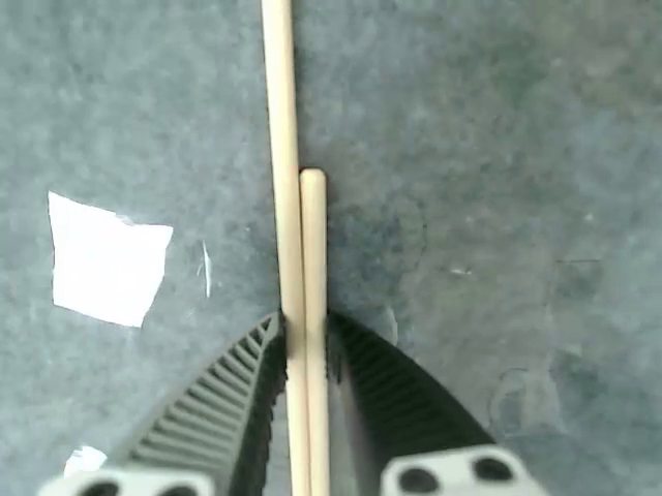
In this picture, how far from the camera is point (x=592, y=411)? 136 mm
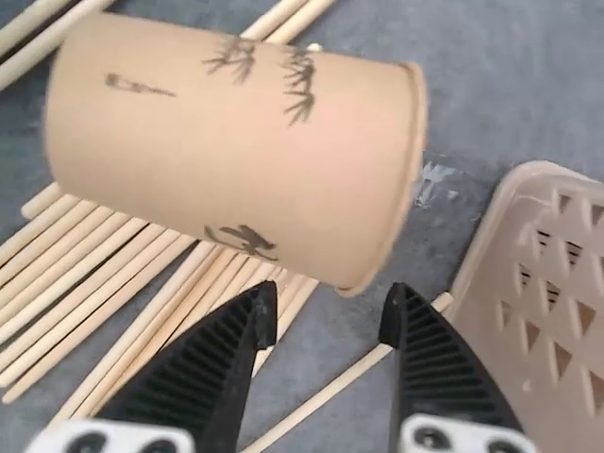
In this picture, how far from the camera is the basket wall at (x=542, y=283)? 156 mm
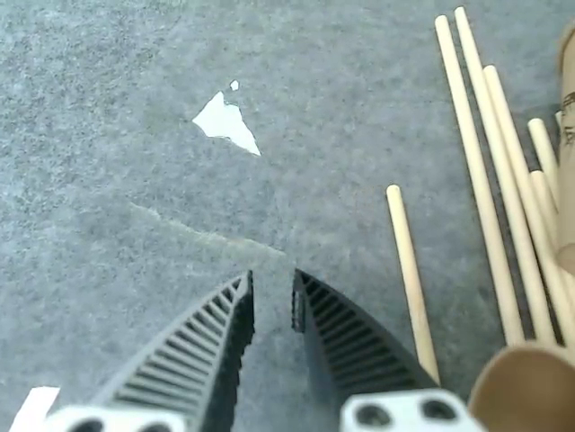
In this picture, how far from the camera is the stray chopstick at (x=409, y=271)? 154 mm
